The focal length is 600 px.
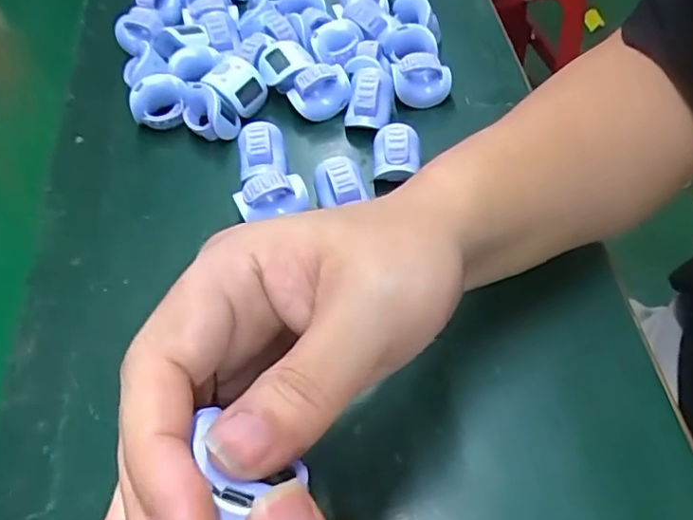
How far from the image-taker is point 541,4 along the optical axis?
3.522 feet

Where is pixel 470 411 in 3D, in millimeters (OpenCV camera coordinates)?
(61, 74, 294)

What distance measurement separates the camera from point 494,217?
0.244 metres

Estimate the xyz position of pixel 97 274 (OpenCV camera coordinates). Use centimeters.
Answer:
(-14.5, 0.9, 35.5)

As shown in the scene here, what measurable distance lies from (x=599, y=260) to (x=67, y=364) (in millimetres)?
290

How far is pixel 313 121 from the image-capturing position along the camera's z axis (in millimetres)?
416

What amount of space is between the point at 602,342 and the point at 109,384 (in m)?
0.258

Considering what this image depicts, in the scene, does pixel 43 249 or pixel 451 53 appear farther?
pixel 451 53

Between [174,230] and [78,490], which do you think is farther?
[174,230]

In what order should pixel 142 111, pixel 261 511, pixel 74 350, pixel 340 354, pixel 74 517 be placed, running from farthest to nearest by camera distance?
pixel 142 111
pixel 74 350
pixel 74 517
pixel 340 354
pixel 261 511

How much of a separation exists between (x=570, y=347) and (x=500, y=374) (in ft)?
0.139

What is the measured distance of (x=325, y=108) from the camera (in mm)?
409

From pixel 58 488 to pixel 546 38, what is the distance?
1.102 metres

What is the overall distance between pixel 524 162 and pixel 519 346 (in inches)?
3.85

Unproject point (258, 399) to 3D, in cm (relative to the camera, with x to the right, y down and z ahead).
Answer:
(-2.4, 3.8, 16.4)

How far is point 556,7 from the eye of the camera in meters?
1.087

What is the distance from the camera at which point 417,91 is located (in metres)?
0.412

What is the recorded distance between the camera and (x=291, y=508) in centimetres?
14.1

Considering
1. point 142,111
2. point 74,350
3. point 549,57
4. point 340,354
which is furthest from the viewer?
point 549,57

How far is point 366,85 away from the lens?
0.391m

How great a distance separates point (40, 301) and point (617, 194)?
1.066 ft

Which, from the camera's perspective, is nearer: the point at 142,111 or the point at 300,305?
the point at 300,305

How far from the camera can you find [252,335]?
0.610 feet
